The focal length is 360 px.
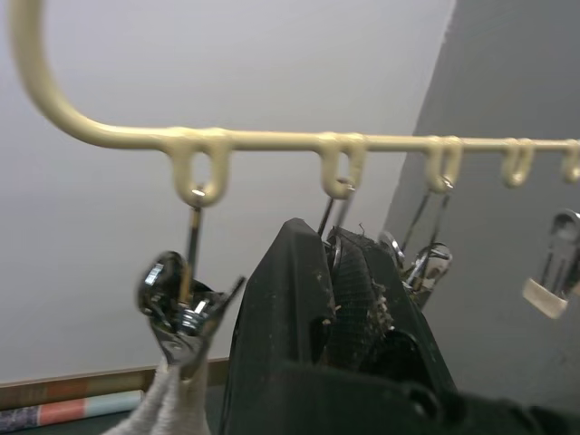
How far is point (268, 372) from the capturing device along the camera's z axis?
58 millimetres

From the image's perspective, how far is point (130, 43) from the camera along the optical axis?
1.876 feet

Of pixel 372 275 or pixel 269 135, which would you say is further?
pixel 269 135

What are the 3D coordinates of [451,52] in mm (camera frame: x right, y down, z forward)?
(350, -354, 760)

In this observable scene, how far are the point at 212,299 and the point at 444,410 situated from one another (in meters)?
0.072

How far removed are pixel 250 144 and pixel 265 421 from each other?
7.6 cm

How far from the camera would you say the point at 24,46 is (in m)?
0.064

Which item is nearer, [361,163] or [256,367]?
[256,367]

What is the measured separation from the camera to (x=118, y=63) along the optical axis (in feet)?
1.892

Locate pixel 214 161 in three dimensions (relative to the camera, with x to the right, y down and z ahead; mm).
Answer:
(-20, -15, 96)

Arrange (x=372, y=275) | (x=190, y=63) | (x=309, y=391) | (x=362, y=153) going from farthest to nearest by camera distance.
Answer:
1. (x=190, y=63)
2. (x=362, y=153)
3. (x=372, y=275)
4. (x=309, y=391)

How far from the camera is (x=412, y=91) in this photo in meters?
0.801

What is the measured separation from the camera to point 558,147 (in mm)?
157

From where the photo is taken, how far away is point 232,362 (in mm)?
67

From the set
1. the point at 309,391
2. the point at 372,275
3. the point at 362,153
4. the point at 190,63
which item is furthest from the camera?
the point at 190,63

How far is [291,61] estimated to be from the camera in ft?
2.210

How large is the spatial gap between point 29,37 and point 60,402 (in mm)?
1030

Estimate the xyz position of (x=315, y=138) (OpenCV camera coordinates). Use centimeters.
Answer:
(0.7, -2.2, 10.1)

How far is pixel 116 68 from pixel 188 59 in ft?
0.387

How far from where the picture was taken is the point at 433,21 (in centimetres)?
75.1

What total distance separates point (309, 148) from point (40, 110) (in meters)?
0.064

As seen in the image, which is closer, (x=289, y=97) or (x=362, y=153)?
(x=362, y=153)

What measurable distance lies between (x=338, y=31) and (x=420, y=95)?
0.255m
